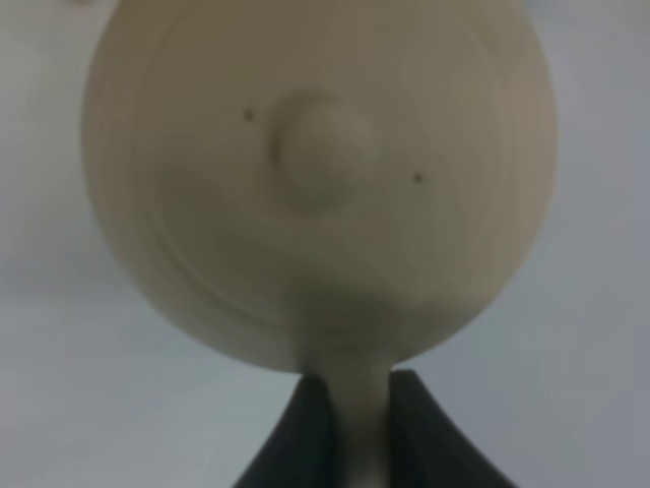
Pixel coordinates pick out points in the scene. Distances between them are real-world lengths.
[INFO] pixel (20,283) to pixel (296,454) dist: 12.6 cm.
[INFO] range to pixel (77,403): 22.3 cm.
[INFO] camera range to pixel (610,435): 30.0 cm.
[INFO] range to pixel (140,440): 26.1 cm.
[INFO] farthest of pixel (472,466) and pixel (20,283): Pixel (20,283).
[INFO] camera-to-pixel (55,267) distance: 18.5 cm.
[INFO] direct distance pixel (55,267)–pixel (610,435): 26.2 cm.
